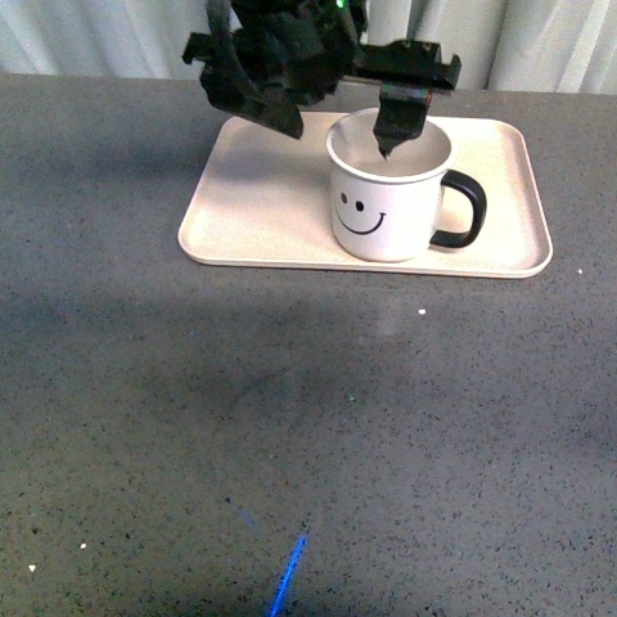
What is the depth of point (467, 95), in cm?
60.3
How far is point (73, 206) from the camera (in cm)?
46.1
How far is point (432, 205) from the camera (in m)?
0.387
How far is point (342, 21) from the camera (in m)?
0.274
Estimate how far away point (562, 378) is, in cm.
35.1
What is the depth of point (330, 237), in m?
0.429
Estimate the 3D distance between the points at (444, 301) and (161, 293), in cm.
22.5
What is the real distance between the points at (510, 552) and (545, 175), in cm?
35.7
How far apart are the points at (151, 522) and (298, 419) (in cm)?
10.3
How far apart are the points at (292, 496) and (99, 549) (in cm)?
10.8
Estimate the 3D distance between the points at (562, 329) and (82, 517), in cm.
34.2
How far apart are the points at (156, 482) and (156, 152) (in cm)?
36.4
